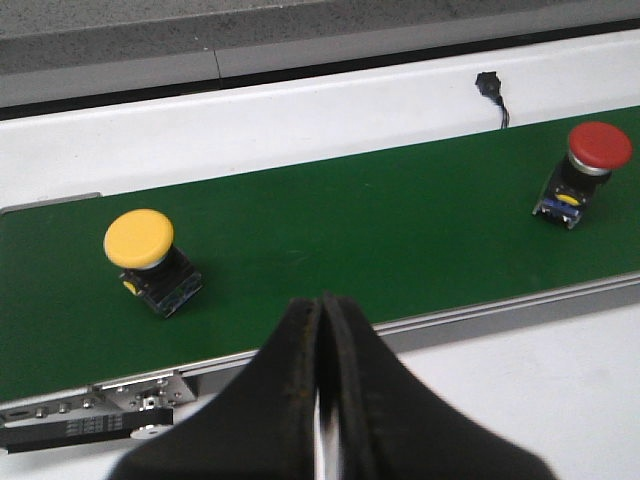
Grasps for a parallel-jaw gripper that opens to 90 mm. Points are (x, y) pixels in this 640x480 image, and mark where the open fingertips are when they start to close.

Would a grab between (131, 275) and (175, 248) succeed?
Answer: No

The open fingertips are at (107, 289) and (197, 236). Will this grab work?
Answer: Yes

